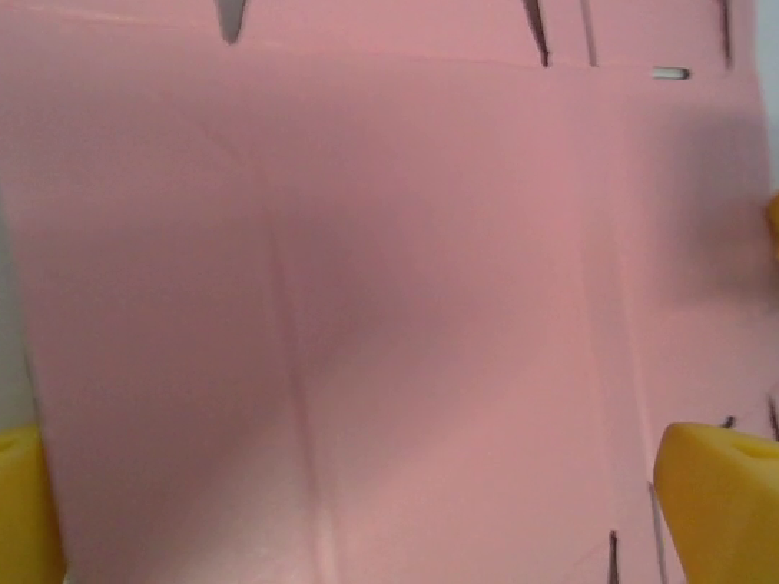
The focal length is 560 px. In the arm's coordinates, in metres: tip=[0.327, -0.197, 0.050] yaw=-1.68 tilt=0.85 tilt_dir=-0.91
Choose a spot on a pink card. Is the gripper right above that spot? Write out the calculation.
Pink card: pixel (380, 255)
Spot straight below the gripper: (294, 417)
Gap right in the image ≈ 0.023 m
Gap up in the image ≈ 0.034 m
Image right, in the arm's axes = (cos(yaw), sin(yaw)) = (cos(-1.68), sin(-1.68)) = (-0.109, -0.994)
Image up, in the arm's axes = (-sin(yaw), cos(yaw)) = (0.994, -0.109)
Move = gap right × image right + gap up × image up = 0.023 × (-0.109, -0.994) + 0.034 × (0.994, -0.109) = (0.031, -0.027) m
Target = tip + move = (0.327, -0.197) + (0.031, -0.027) = (0.358, -0.224) m
Distance to move = √(0.031² + (-0.027)²) = 0.041 m
Lined up (within 0.02 m)? 0.041 ≥ 0.02, so no
